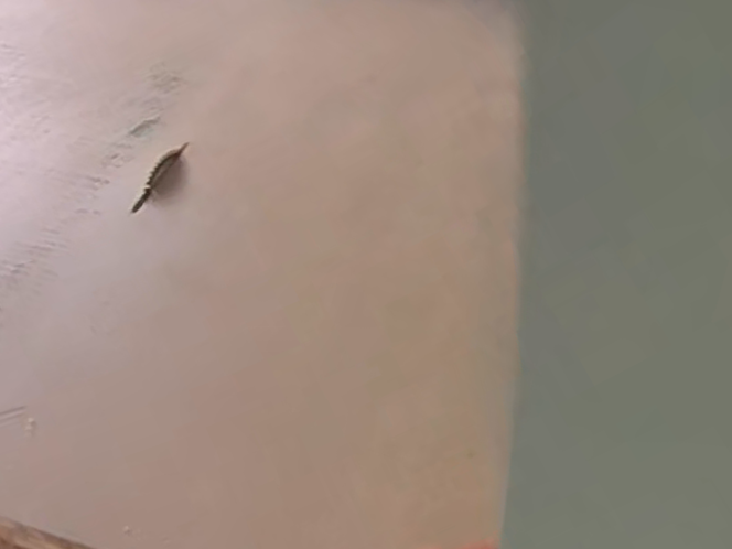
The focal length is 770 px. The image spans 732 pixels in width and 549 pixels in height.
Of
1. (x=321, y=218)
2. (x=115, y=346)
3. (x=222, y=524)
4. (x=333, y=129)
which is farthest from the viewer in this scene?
(x=333, y=129)

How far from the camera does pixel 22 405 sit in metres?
0.847

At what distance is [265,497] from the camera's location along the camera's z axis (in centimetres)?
78.3

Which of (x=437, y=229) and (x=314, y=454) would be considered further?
(x=437, y=229)

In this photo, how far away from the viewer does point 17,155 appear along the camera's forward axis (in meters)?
1.133

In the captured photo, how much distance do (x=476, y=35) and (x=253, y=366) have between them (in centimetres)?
69.5

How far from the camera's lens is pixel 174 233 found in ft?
3.382

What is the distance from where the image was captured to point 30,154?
1.140 m

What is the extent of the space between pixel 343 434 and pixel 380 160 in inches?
16.52

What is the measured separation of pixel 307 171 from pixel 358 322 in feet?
0.851

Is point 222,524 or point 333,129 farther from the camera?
point 333,129

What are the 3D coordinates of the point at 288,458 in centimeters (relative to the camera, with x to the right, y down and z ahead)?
(-8.3, 19.7, 81.9)

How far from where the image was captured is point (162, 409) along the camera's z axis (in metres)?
0.869

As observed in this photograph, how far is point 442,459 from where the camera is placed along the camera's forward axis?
782mm

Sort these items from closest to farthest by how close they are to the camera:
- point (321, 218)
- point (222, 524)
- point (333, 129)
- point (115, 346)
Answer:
1. point (222, 524)
2. point (115, 346)
3. point (321, 218)
4. point (333, 129)

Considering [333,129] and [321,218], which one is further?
[333,129]

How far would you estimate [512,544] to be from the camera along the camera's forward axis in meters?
0.493

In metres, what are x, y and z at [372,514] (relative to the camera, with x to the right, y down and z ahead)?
(0.006, 0.236, 0.750)

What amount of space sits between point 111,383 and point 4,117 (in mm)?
555

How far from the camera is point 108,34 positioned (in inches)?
50.31

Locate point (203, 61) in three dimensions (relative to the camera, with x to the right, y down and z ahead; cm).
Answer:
(-25.5, -33.3, 123.3)

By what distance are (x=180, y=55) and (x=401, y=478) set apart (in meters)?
0.800

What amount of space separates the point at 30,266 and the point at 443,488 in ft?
1.964
